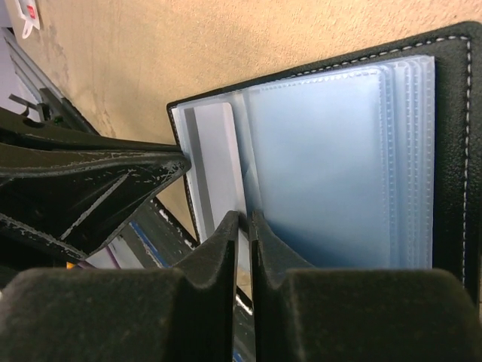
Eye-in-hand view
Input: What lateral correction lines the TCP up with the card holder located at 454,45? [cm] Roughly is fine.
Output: 5 cm to the right.
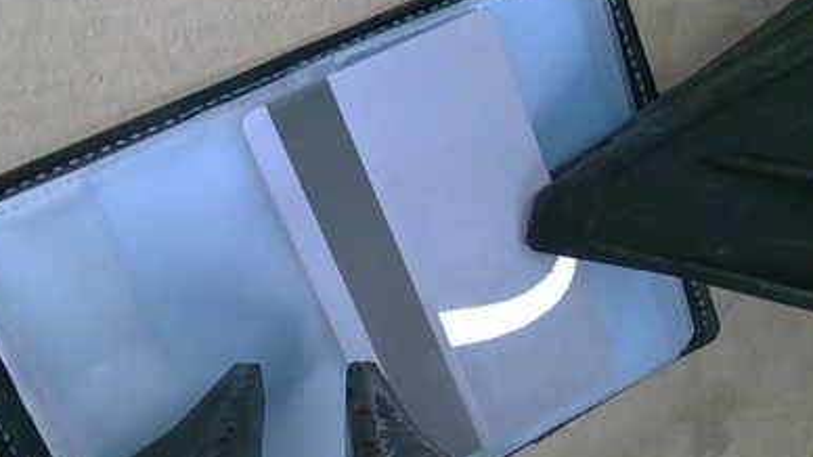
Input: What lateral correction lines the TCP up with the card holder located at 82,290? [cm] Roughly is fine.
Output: 4 cm to the left.
